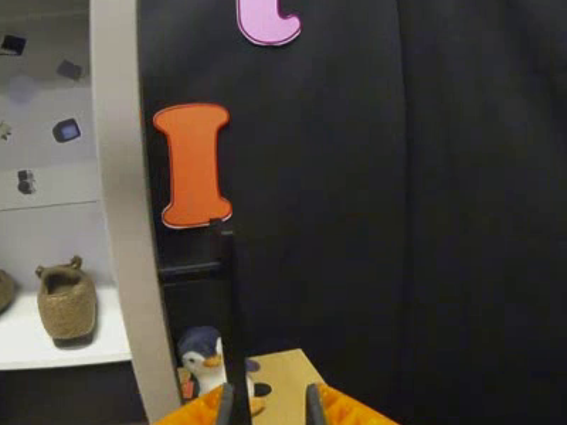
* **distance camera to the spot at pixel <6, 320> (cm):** 57.3
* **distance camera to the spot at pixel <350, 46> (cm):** 99.6
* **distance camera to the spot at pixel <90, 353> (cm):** 48.9
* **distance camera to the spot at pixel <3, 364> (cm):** 44.8
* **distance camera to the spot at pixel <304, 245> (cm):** 104.2
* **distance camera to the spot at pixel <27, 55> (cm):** 65.9
